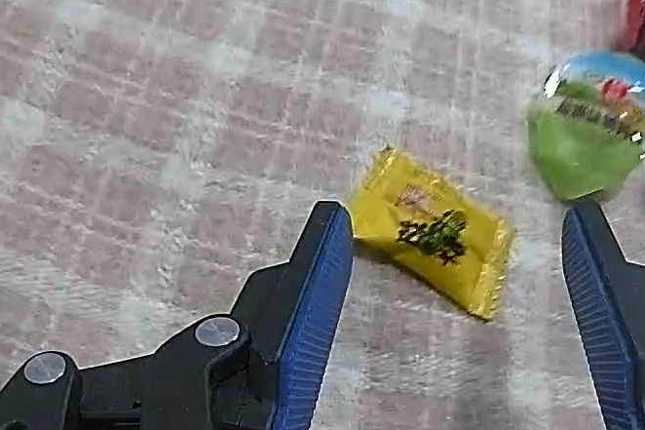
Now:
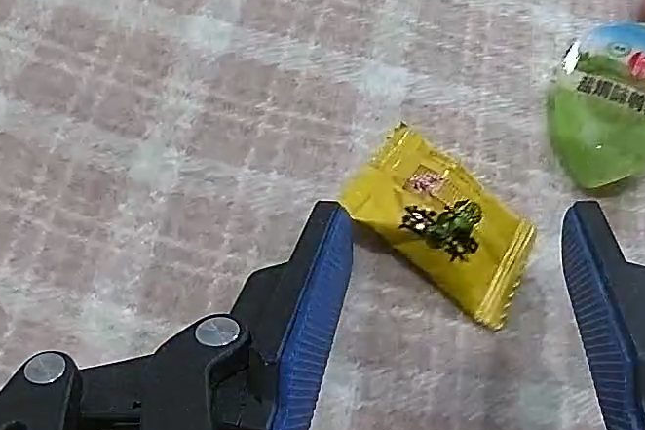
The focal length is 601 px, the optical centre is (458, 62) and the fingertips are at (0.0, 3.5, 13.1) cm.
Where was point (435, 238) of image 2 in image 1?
[427, 247]
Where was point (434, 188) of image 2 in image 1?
[423, 203]
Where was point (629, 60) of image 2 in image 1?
[603, 86]
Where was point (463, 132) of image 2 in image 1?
[455, 149]
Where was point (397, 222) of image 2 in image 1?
[393, 237]
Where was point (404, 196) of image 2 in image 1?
[397, 212]
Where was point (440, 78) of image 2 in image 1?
[435, 101]
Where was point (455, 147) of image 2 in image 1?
[448, 162]
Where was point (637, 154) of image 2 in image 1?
[609, 170]
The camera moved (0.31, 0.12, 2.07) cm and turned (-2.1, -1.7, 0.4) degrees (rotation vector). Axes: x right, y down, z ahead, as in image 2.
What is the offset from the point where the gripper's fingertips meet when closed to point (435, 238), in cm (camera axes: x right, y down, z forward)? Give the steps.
In image 1: (427, 247)
Lens distortion: too large to triangulate
Depth by eye ~ 12.6 cm
Right of the camera = (x - centre x) * depth / focal length = (435 - 458) * 12.6 / 601 = -0.5 cm
Down from the camera = (y - centre y) * depth / focal length = (238 - 62) * 12.6 / 601 = 3.7 cm
From the fingertips = (right, down, depth) - fingertips = (-0.5, 3.7, 12.6) - (0.0, 3.5, 13.1) = (-0.5, 0.2, -0.5) cm
Is that point where the fingertips would close? yes
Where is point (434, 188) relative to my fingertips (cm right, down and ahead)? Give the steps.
In image 1: (423, 203)
Lens distortion: small
With the camera's turn undone = (423, 203) rotated by (2.1, 1.7, -0.4) degrees = (442, 180)
Shift in x = 442 - 434 = 8 px, too small to triangulate
Depth by eye ~ 13.1 cm
Right of the camera = (x - centre x) * depth / focal length = (434 - 458) * 13.1 / 601 = -0.5 cm
Down from the camera = (y - centre y) * depth / focal length = (188 - 62) * 13.1 / 601 = 2.7 cm
From the fingertips = (right, down, depth) - fingertips = (-0.5, 2.7, 13.1) - (0.0, 3.5, 13.1) = (-0.5, -0.8, 0.0) cm
Is that point where the fingertips would close? yes
